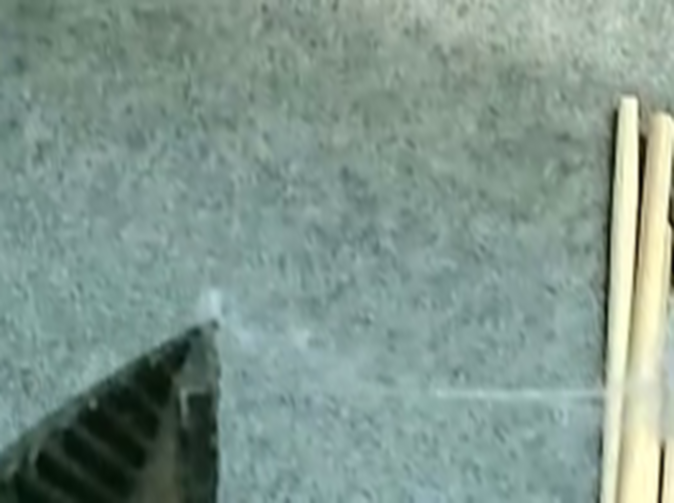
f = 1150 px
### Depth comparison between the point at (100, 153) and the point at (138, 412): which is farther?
The point at (100, 153).

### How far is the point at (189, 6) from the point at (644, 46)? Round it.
Approx. 0.11 meters.

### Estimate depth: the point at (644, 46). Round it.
Approx. 0.26 meters.

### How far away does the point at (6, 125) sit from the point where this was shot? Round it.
Approx. 0.27 meters.

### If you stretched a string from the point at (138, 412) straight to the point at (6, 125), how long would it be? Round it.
Approx. 0.16 meters.

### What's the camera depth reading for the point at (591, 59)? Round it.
Approx. 0.26 meters.

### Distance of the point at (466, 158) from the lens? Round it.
Approx. 0.26 meters.

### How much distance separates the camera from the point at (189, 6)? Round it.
Approx. 0.27 meters.

